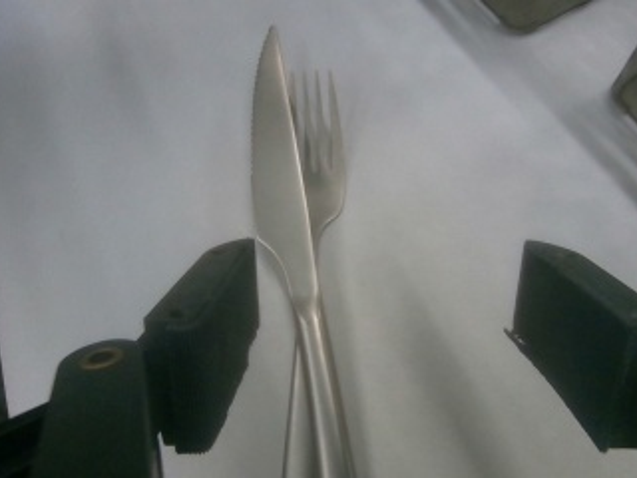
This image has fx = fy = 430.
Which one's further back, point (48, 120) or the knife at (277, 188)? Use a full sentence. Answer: Of the two, point (48, 120) and the knife at (277, 188), the farther is point (48, 120).
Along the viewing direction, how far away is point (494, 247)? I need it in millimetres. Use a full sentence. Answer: From the viewpoint of this photo, point (494, 247) is 161 mm away.
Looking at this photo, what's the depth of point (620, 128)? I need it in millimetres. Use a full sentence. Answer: The camera is separated from point (620, 128) by 169 mm.
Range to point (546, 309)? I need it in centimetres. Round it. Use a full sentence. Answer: Along the camera's viewing axis, point (546, 309) is 8 cm out.
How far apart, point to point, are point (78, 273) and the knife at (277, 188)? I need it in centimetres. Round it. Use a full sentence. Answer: The direct distance between point (78, 273) and the knife at (277, 188) works out to 10 cm.
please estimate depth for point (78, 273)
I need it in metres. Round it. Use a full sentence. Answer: From where the picture was taken, point (78, 273) is about 0.19 m away.
